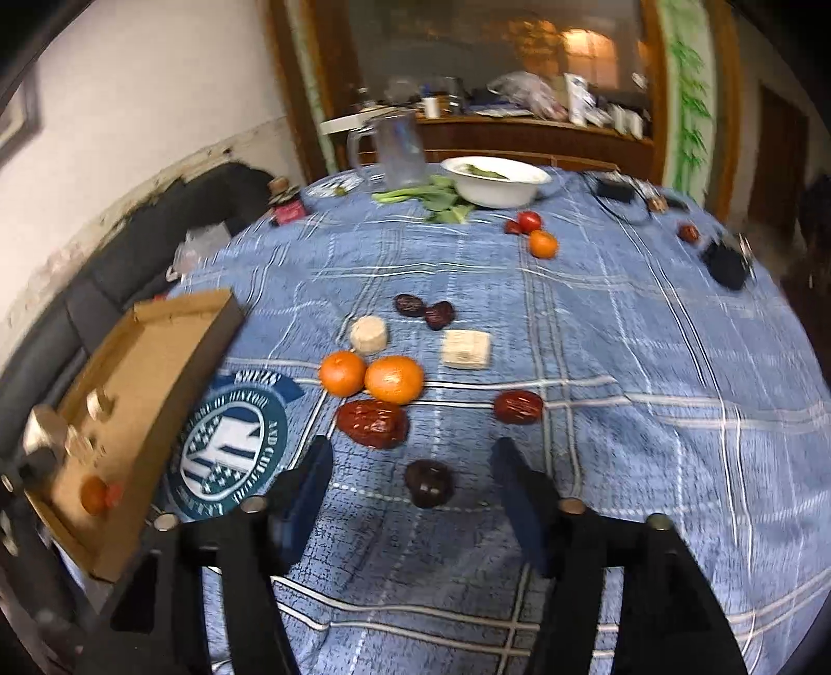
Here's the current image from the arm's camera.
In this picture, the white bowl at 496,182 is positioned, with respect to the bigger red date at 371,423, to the right.
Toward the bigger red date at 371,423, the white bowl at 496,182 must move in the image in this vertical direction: down.
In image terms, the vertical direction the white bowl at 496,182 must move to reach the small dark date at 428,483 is down.
